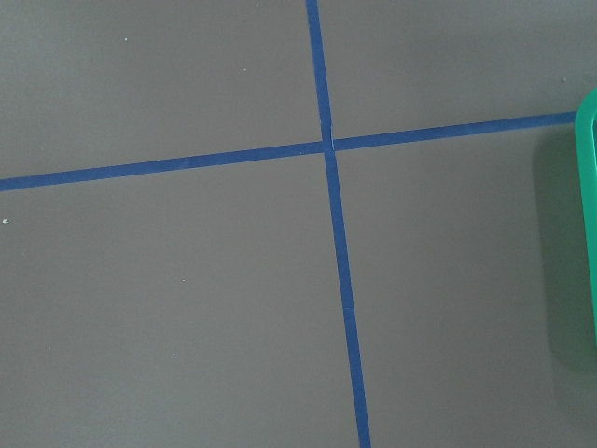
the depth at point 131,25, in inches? 14.5 in, roughly.
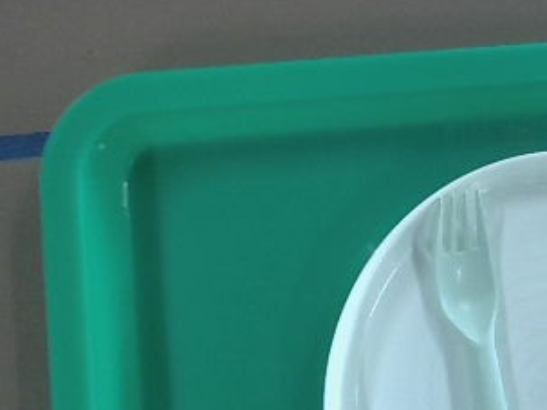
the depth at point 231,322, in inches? 12.9 in, roughly.
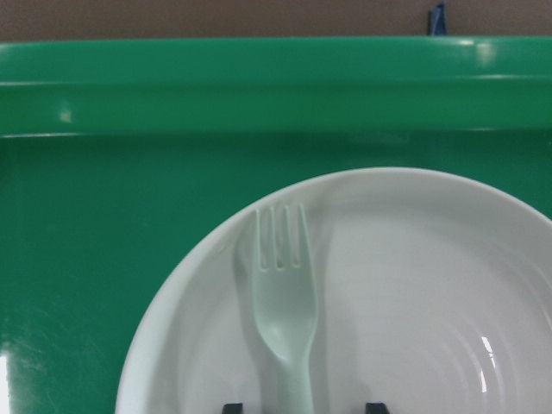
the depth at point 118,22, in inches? 6.0 in, roughly.
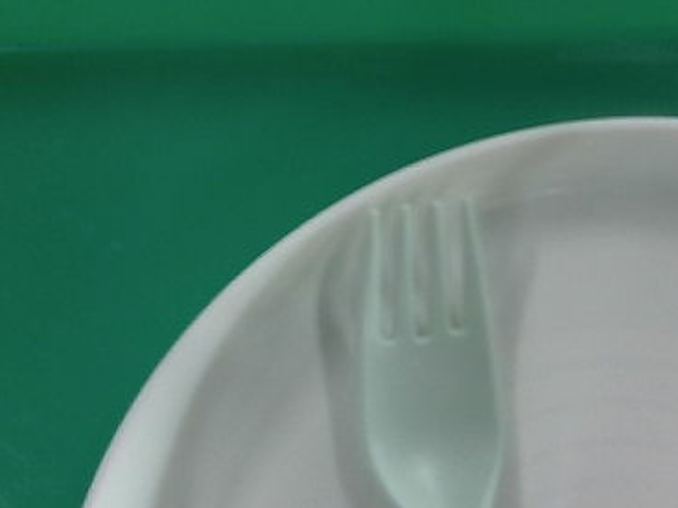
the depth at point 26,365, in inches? 6.3 in, roughly.
